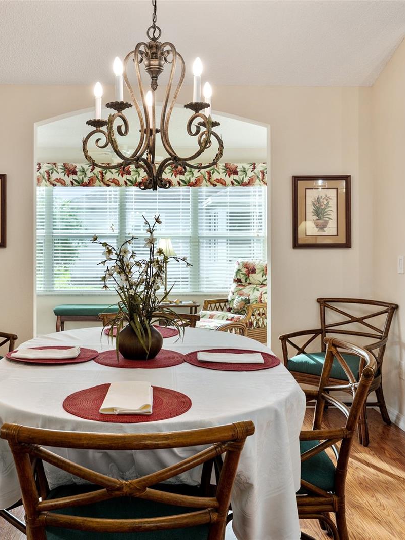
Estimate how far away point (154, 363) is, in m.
2.364
